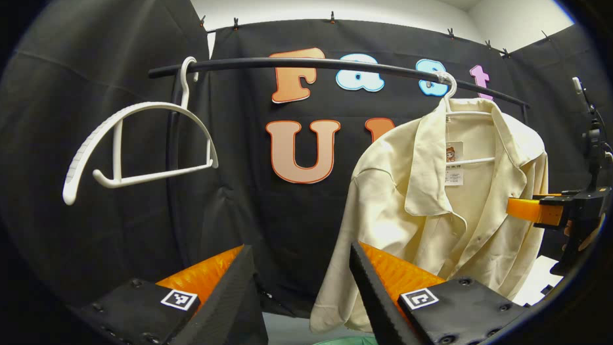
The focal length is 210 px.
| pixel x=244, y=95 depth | 0.936 metres. |
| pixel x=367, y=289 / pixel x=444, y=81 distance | 0.399 metres. |
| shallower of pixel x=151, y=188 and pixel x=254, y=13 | Pixel x=151, y=188. |
